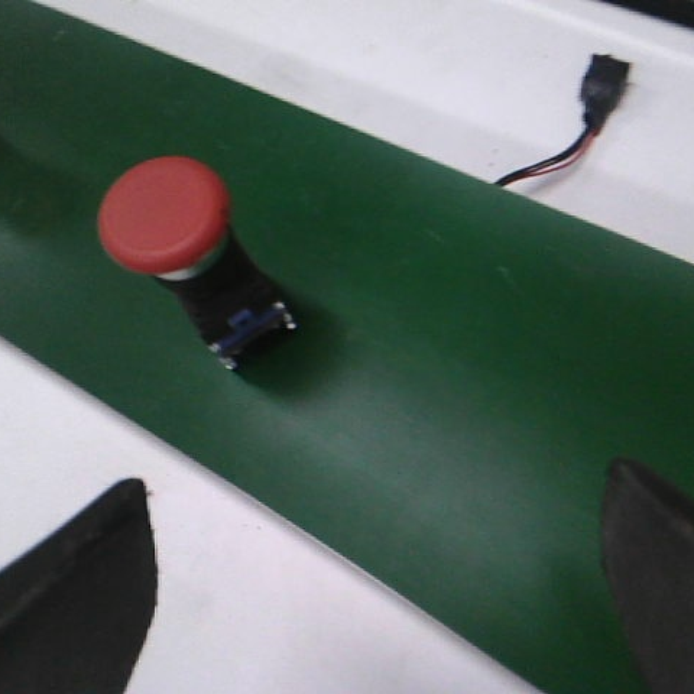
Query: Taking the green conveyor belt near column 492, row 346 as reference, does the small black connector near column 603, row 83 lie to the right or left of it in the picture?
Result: right
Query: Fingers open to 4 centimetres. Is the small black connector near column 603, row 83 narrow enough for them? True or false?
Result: true
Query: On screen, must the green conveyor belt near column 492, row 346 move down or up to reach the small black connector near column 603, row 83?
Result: up
